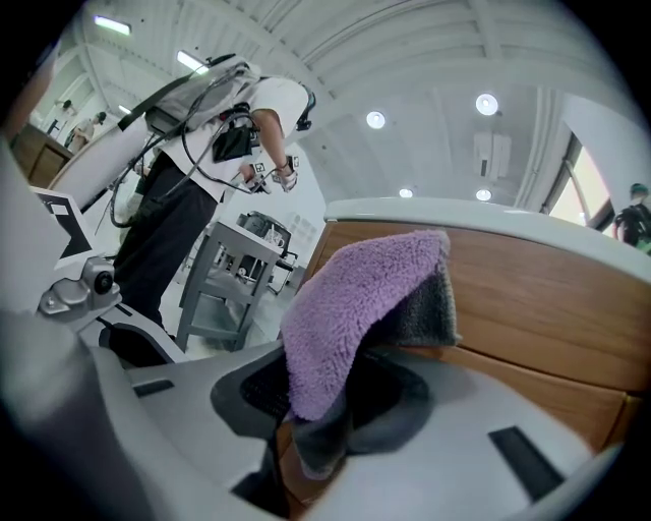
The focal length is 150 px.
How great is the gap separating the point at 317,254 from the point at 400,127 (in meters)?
5.710

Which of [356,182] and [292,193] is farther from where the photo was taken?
[356,182]

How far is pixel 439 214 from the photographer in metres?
0.093

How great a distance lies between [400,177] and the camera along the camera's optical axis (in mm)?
5131

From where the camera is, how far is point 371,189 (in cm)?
625.4

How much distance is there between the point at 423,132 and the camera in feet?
10.624

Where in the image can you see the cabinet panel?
(539, 295)

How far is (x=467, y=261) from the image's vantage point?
7.3 centimetres

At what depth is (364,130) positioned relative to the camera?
405.2cm

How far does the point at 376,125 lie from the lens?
3.302 meters

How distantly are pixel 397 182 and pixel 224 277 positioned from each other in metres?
6.591

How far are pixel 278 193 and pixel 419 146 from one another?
180.79 inches

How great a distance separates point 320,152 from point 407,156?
3.387 metres

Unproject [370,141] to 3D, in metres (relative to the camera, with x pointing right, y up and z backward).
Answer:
(1.565, 4.151, -4.361)

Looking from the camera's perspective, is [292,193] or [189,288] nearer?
[189,288]

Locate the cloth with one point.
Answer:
[357,295]

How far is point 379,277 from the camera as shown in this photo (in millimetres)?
59

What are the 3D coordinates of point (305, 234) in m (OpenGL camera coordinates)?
(-0.564, 0.789, -4.298)

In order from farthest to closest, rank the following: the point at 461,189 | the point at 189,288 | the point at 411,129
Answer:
1. the point at 461,189
2. the point at 411,129
3. the point at 189,288
